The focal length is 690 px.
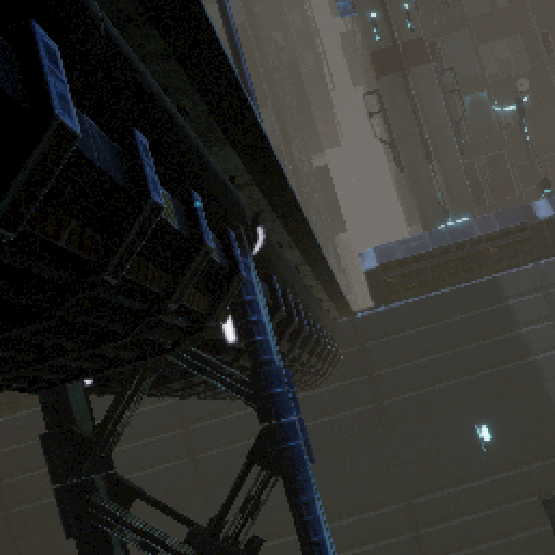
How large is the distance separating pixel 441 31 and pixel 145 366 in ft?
94.5

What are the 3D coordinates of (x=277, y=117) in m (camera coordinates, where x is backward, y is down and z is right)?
(-35.35, -7.54, 0.36)

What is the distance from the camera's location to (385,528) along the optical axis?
20.1m

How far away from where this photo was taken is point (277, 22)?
46222 mm

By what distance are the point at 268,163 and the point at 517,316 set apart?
14230 mm

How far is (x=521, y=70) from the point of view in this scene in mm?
33660

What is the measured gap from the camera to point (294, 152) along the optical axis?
1409 inches

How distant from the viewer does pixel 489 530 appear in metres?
19.5

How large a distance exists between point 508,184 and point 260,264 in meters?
24.0

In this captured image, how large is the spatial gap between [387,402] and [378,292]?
3579 mm

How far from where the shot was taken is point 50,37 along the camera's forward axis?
4382 millimetres

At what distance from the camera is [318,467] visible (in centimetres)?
2100

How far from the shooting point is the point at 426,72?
88.9ft

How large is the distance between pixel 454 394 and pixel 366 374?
283 centimetres

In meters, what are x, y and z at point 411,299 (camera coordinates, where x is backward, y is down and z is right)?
(-21.34, 0.75, 4.31)

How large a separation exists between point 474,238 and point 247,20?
19.5 m

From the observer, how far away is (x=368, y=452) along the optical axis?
68.3 ft

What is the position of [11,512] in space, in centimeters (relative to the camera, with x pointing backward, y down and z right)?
(-2222, 740, -795)
